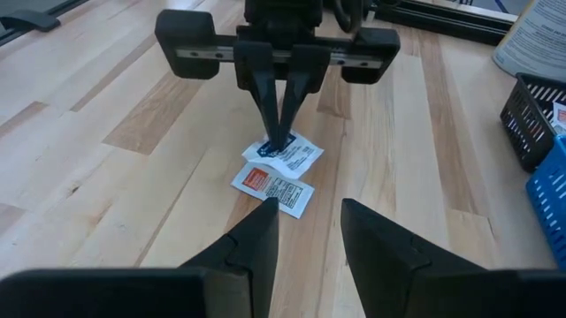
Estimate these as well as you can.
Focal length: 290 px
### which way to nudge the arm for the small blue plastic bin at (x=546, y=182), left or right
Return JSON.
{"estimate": "right"}

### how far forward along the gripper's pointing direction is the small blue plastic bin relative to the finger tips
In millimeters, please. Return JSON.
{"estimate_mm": 129}

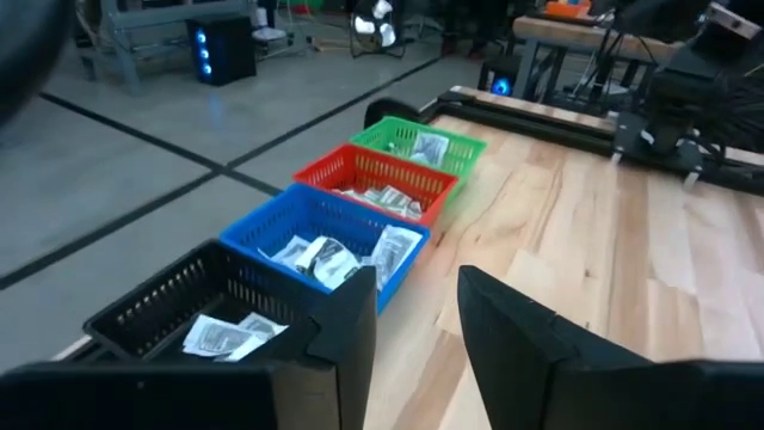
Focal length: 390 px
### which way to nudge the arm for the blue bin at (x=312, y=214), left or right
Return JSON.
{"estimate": "left"}

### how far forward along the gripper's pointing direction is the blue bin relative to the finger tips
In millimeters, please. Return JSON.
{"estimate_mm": 294}

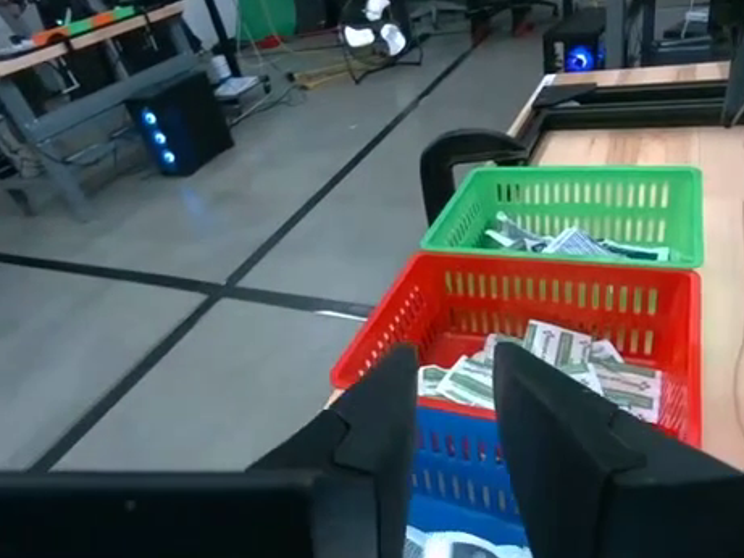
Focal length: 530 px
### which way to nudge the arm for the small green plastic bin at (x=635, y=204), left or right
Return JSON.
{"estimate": "right"}

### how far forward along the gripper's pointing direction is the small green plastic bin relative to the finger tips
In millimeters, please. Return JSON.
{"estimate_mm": 252}

